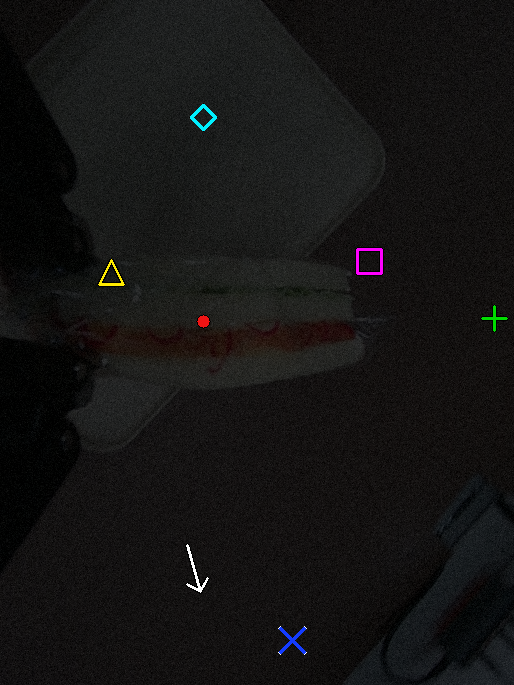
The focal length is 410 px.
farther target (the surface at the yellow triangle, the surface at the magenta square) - the surface at the magenta square
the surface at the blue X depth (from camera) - 414 mm
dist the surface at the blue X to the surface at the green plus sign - 386 mm
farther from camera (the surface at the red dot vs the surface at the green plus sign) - the surface at the green plus sign
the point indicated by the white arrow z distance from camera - 396 mm
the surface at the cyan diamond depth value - 358 mm
